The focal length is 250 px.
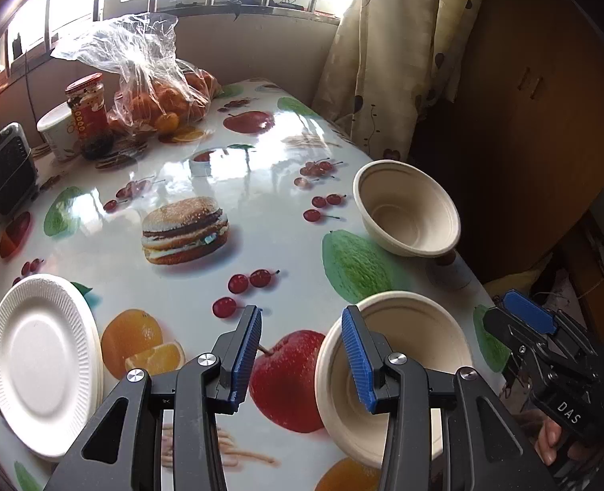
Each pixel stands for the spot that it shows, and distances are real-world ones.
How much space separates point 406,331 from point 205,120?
0.43 meters

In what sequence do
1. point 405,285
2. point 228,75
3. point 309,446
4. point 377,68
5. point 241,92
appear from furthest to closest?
point 228,75 > point 241,92 > point 377,68 > point 405,285 > point 309,446

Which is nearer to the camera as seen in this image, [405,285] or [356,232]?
[405,285]

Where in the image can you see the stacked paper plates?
(42, 361)

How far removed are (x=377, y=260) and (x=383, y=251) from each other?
0.053ft

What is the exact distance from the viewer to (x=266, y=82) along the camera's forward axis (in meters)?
0.49

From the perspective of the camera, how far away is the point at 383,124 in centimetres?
48.7

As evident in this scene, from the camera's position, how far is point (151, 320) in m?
0.17

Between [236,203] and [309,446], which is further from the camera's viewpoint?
[236,203]

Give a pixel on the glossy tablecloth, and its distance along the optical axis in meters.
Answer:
(236, 169), 0.301 meters

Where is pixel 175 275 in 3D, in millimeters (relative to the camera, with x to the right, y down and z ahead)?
(-116, 27, 202)

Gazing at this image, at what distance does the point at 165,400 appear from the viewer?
6.1 centimetres

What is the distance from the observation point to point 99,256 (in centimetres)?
19.0

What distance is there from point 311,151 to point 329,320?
25.1 cm

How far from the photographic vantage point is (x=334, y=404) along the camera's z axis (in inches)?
4.94

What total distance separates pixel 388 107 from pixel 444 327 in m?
0.48

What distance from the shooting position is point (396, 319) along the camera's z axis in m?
0.17

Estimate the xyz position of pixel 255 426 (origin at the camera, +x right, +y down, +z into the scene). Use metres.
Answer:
(-0.034, 0.134, 0.144)

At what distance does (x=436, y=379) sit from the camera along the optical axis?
0.07 m
